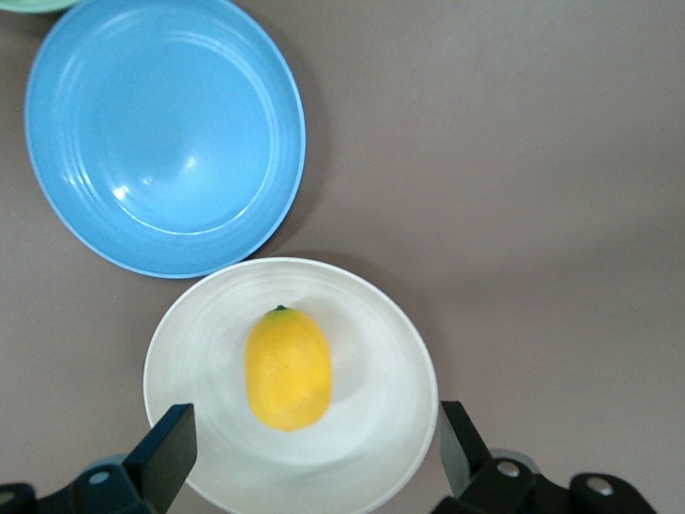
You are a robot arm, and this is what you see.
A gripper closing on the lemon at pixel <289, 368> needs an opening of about 5.6 cm.
